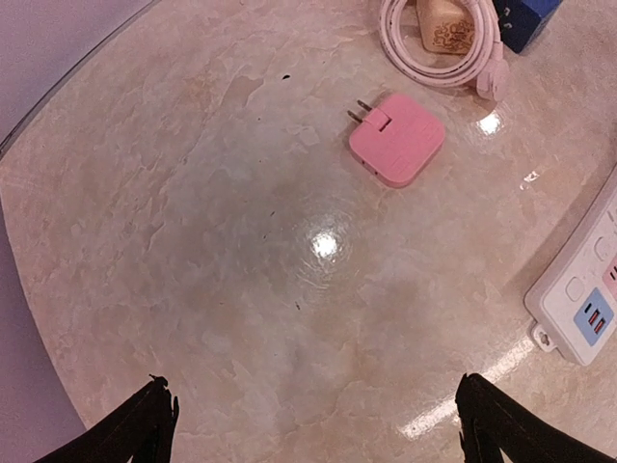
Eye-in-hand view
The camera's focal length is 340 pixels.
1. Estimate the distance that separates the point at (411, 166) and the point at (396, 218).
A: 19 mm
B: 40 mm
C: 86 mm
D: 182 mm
B
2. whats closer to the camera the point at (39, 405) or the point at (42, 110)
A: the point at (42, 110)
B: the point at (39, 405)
B
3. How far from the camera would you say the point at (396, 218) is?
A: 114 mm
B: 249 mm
B
